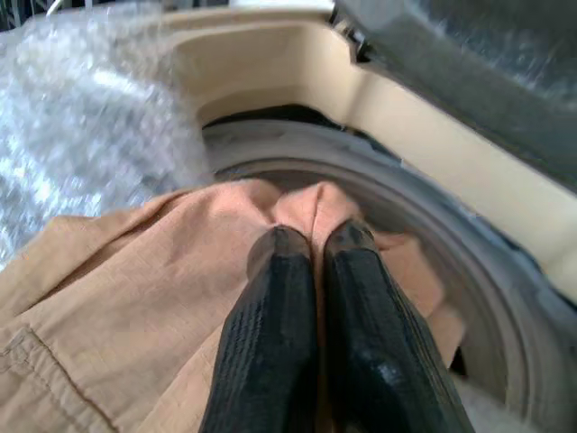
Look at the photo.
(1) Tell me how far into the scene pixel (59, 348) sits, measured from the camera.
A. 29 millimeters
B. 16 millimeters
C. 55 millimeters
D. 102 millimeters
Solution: D. 102 millimeters
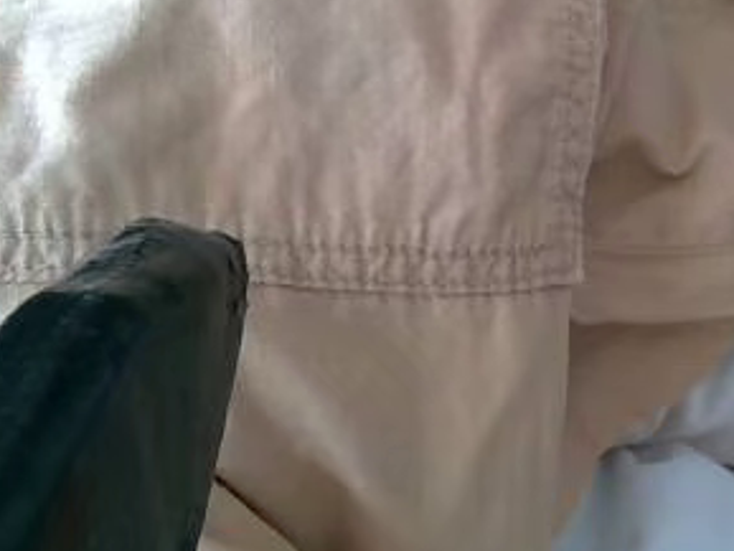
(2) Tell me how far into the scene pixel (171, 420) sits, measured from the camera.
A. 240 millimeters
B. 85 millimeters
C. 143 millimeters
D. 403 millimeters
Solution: B. 85 millimeters
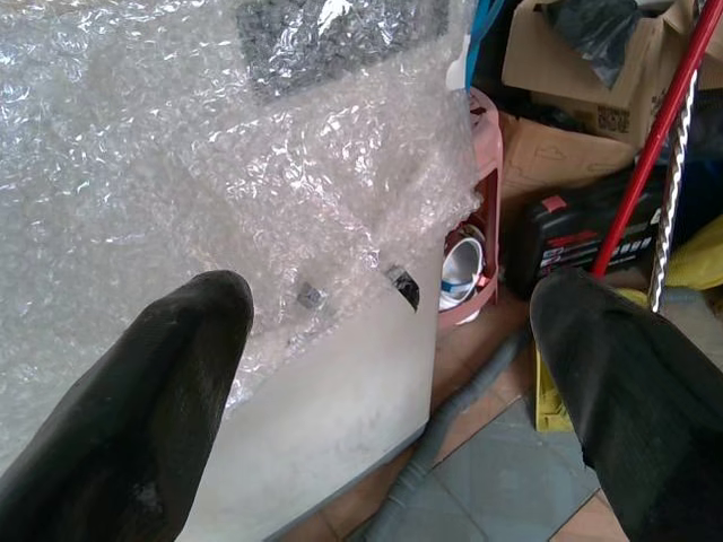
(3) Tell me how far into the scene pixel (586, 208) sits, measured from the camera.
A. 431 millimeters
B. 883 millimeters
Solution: B. 883 millimeters
